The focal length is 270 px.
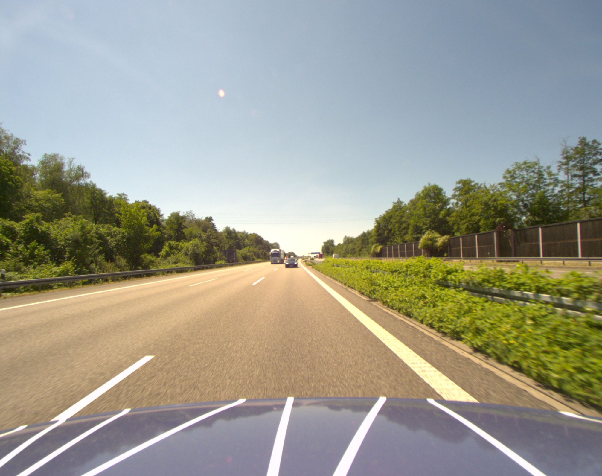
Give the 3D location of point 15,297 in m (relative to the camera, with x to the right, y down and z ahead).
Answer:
(-14.36, 2.99, 12.89)

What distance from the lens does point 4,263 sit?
16.8m

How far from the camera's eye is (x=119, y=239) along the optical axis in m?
27.5

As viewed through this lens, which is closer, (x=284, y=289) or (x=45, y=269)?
(x=284, y=289)

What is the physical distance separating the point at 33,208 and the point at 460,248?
207 feet

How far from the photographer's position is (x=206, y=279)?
2137 cm

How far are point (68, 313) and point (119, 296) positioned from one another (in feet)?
13.6

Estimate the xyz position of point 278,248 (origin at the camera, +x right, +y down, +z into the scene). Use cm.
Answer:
(-637, 308, 7363)

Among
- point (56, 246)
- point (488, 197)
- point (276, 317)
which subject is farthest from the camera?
point (488, 197)

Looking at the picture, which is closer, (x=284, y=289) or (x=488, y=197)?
(x=284, y=289)

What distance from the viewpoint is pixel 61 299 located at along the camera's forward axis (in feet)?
38.6

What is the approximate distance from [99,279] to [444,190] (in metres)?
61.1

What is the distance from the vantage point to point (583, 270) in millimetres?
21212

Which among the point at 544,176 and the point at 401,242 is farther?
the point at 401,242

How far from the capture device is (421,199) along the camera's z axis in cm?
5197

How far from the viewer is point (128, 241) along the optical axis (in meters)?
27.7

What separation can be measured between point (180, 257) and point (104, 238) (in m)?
15.5

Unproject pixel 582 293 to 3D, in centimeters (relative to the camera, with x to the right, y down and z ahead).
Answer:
(428, 87, 427)

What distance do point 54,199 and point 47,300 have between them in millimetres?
40959

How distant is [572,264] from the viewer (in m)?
24.6

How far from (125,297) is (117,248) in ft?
60.5

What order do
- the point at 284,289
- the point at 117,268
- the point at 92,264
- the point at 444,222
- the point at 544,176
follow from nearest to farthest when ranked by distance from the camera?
1. the point at 284,289
2. the point at 92,264
3. the point at 117,268
4. the point at 544,176
5. the point at 444,222

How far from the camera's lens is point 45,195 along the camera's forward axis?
39.0m
